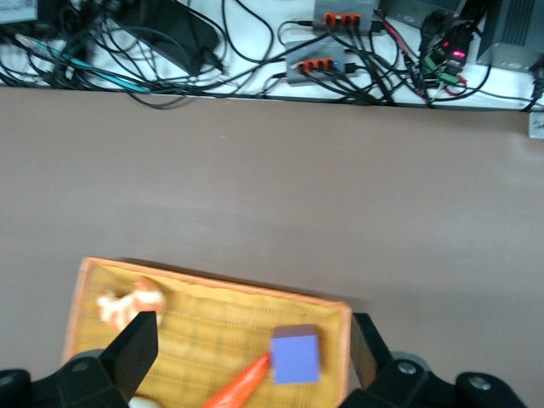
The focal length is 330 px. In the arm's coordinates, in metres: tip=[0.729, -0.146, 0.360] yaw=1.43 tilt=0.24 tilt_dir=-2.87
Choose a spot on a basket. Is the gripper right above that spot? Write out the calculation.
Basket: at (218, 323)
Where the gripper would land: (291, 277)
Error right in the picture ≈ -0.118 m
Error up in the picture ≈ -0.070 m
Picture right, in the arm's axes = (cos(yaw), sin(yaw)) = (cos(1.43), sin(1.43)) = (0.140, 0.990)
Picture up, in the arm's axes = (-sin(yaw), cos(yaw)) = (-0.990, 0.140)
Move = error right · picture right + error up · picture up = -0.118 · (0.140, 0.990) + (-0.070) · (-0.990, 0.140) = (0.053, -0.127) m
New position = tip + move = (0.729, -0.146) + (0.053, -0.127) = (0.782, -0.273) m
Length of the move = √(0.053² + (-0.127)²) = 0.138 m
Lined up (within 0.02 m)? 0.138 ≥ 0.02, so no
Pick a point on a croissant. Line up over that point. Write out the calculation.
Croissant: at (117, 312)
Where the gripper would land: (291, 277)
Error right in the picture ≈ -0.261 m
Error up in the picture ≈ -0.046 m
Picture right, in the arm's axes = (cos(yaw), sin(yaw)) = (cos(1.43), sin(1.43)) = (0.140, 0.990)
Picture up, in the arm's axes = (-sin(yaw), cos(yaw)) = (-0.990, 0.140)
Move = error right · picture right + error up · picture up = -0.261 · (0.140, 0.990) + (-0.046) · (-0.990, 0.140) = (0.009, -0.265) m
New position = tip + move = (0.729, -0.146) + (0.009, -0.265) = (0.738, -0.411) m
Length of the move = √(0.009² + (-0.265)²) = 0.265 m
Lined up to begin with (within 0.02 m)? 0.265 ≥ 0.02, so no
